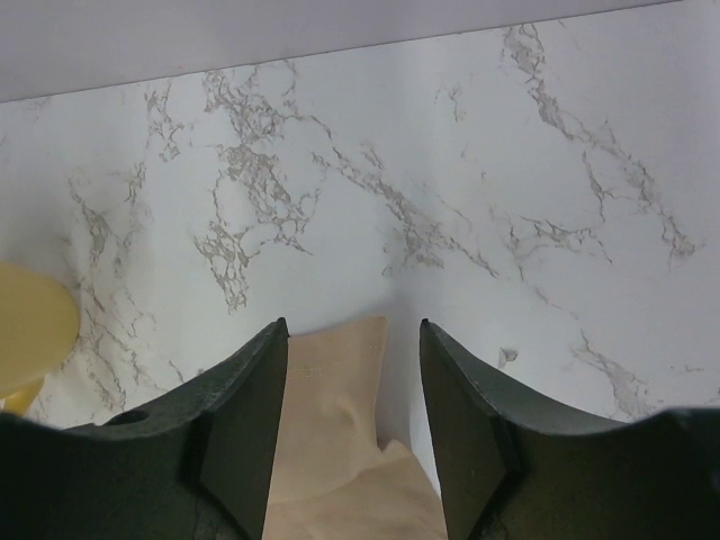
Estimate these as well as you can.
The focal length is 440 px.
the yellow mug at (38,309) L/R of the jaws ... left
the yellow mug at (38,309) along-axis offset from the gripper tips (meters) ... 0.047
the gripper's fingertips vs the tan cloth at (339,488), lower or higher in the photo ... higher
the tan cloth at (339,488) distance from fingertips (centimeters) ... 13.4
